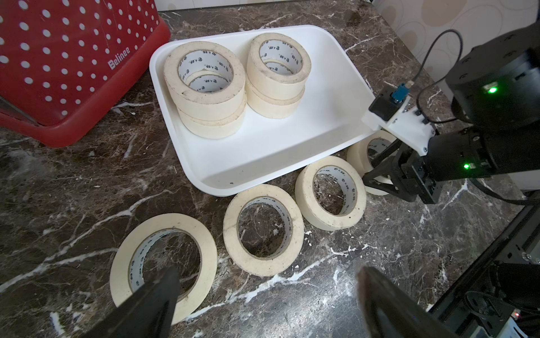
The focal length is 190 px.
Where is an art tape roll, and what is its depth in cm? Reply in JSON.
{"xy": [267, 194], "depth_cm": 28.1}
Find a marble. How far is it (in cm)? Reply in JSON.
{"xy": [79, 193], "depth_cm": 26.2}
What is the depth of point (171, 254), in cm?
26.0
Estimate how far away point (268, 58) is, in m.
0.369
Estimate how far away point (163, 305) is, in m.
0.083
